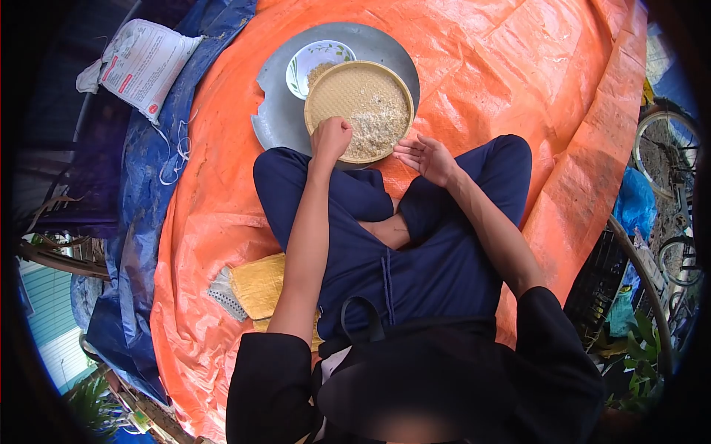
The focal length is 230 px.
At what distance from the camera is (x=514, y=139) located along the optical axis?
0.419m

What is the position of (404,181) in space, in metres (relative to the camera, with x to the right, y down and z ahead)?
(0.113, -0.091, 0.614)

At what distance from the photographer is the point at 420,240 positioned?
504 mm

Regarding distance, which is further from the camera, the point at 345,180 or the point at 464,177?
the point at 345,180

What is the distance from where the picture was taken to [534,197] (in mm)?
589

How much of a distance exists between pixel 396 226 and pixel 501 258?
0.248 meters

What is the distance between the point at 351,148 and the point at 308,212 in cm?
24.0

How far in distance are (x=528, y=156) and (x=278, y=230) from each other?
58.1 cm

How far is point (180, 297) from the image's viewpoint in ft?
2.203

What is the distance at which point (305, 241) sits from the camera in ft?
1.254

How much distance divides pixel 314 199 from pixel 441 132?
0.418 meters

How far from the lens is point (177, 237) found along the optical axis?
676 mm

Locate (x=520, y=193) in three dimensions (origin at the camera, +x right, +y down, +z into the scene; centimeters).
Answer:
(33.9, -4.5, 40.5)

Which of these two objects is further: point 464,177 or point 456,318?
point 464,177

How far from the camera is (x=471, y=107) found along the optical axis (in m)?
0.553

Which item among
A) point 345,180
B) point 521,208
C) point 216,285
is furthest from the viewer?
point 216,285

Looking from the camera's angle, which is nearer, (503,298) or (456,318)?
(456,318)

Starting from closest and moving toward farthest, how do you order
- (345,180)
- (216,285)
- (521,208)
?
(521,208) → (345,180) → (216,285)

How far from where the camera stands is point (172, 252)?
0.679m

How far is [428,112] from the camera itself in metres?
0.581

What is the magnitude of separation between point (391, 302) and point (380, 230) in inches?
8.02

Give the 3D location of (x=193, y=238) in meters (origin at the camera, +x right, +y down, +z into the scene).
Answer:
(-0.609, 0.085, 0.645)

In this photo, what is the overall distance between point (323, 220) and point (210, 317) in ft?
2.400
